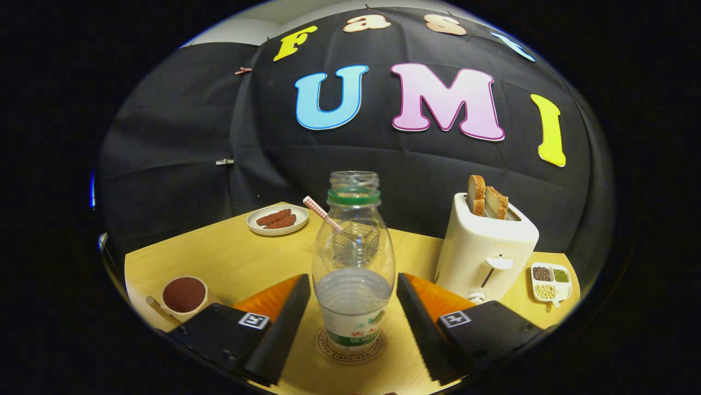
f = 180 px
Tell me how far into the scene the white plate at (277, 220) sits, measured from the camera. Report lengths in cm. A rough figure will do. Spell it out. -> fifty-two centimetres
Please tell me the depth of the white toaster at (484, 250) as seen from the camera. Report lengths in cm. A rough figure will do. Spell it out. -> fifteen centimetres
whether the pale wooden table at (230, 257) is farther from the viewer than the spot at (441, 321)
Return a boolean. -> true
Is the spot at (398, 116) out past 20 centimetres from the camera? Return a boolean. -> true
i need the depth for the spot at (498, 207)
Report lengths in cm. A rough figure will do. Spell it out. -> nineteen centimetres
